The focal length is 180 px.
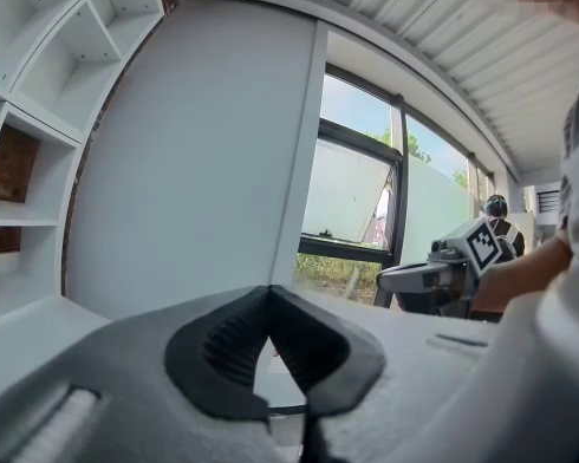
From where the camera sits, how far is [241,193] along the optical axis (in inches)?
29.76

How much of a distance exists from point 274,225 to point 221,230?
240 millimetres

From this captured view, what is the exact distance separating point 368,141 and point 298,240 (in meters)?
1.02

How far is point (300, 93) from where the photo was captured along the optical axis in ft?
2.60

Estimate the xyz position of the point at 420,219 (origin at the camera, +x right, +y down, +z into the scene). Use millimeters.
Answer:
(1261, -80, 1543)

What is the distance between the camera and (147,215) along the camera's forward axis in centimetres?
64.1

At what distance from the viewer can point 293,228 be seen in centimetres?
83.6

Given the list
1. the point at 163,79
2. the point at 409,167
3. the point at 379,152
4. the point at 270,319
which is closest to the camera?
the point at 270,319

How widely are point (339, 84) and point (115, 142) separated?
173.7cm

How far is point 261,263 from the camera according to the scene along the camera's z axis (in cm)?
80.9

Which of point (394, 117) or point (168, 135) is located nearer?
point (168, 135)

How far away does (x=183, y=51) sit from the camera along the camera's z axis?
57.5 centimetres

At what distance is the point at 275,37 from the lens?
2.343 ft

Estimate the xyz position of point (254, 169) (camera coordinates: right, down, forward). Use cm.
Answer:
(-15.7, -28.1, 76.3)

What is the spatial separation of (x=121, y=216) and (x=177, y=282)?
1.312 feet

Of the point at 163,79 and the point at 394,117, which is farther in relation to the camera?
the point at 394,117

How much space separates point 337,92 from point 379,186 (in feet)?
2.96

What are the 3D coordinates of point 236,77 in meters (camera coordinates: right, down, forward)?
(-0.262, -0.795, 0.686)

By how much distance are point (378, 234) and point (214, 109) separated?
154.3 cm

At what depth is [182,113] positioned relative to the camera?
0.64 metres

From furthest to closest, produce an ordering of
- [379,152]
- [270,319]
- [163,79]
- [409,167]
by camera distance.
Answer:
[409,167] > [379,152] > [163,79] > [270,319]

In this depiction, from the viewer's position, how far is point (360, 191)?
1404mm
